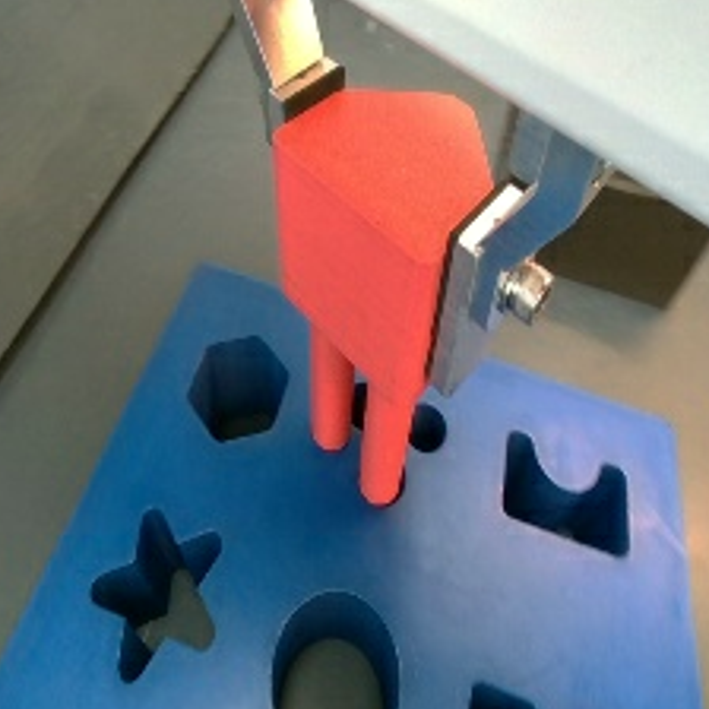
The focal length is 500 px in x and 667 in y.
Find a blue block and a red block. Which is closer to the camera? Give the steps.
Blue block: at (527, 583), depth ≈ 18.5 cm
Red block: at (371, 188), depth ≈ 12.3 cm
Depths: 12.3 < 18.5
Closer: red block
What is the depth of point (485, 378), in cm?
22.6
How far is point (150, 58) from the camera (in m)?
0.367
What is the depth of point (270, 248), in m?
0.325
